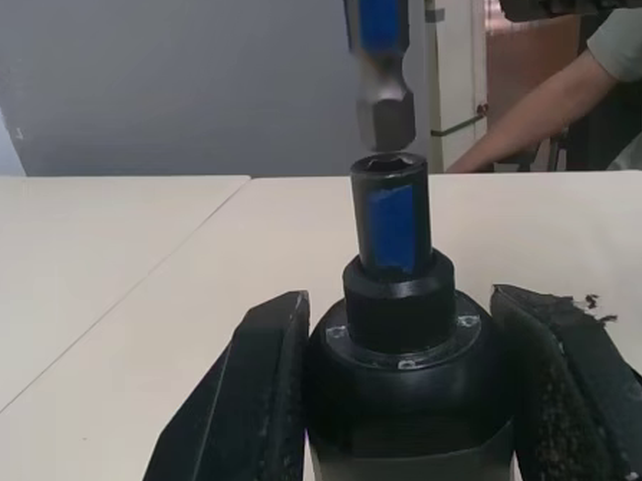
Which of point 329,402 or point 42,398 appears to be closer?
point 329,402

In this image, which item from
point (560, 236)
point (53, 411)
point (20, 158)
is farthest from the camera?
point (20, 158)

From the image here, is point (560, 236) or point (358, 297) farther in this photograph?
point (560, 236)

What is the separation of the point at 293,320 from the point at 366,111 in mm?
31

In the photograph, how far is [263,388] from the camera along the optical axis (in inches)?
2.65

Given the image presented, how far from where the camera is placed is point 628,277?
13.59 inches

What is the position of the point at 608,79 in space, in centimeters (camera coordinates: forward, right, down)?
(84.3, 44.0, -24.7)

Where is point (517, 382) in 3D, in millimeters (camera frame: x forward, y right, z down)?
(80, 28, 21)

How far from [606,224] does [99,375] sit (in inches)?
14.23

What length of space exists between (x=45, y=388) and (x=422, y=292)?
31.7cm

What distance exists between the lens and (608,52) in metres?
0.825

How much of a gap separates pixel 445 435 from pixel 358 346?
0.017 m

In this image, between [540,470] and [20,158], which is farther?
[20,158]

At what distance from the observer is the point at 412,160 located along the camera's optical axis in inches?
2.97

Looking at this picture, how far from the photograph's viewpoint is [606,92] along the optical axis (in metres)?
0.852

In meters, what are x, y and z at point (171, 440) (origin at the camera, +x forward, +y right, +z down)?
(0.064, -0.017, 0.023)

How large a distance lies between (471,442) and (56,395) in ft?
1.001

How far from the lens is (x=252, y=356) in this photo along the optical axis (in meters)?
0.073

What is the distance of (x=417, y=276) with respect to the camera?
0.250ft

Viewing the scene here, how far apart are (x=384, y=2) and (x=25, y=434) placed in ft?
1.006

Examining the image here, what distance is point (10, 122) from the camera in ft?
2.502

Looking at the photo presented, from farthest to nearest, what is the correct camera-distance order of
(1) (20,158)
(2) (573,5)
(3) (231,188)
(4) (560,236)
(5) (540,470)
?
(1) (20,158)
(3) (231,188)
(4) (560,236)
(2) (573,5)
(5) (540,470)

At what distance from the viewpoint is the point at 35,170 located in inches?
30.97
